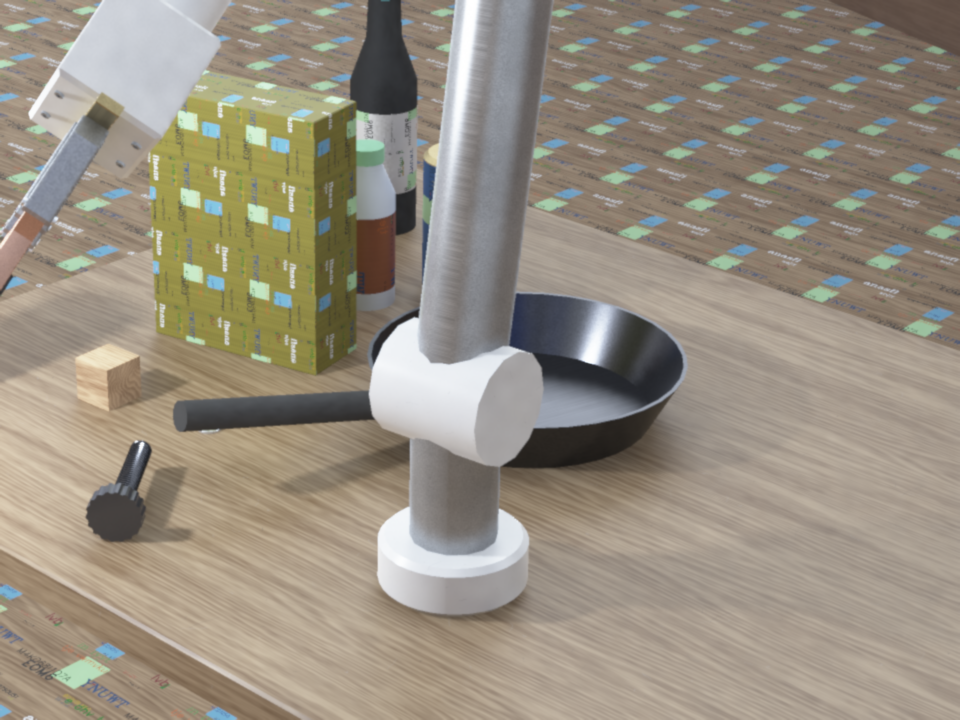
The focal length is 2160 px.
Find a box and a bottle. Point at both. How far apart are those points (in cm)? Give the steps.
Box: at (257, 223), depth ≈ 165.8 cm
Bottle: at (374, 229), depth ≈ 177.2 cm
Offset across the image ≈ 8.4 cm
Depth offset = 177.2 - 165.8 = 11.4 cm
Straight-line distance = √(offset across the image² + depth offset²) = √(8.4² + 11.4²) = 14.2 cm
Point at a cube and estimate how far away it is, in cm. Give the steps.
Location: (108, 377)
Edges: (106, 345), (110, 410)
Size in pixels = √((110 - 106)² + (410 - 345)²) = 65 px
Physical size ≈ 5.2 cm
Depth = focal length × physical size / size in pixels = 2160 × 5.2 / 65 = 172.8 cm
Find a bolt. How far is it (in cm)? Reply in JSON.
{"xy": [121, 499], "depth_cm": 143.3}
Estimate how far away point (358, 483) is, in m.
1.529
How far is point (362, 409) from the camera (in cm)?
154.4
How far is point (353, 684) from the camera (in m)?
1.301
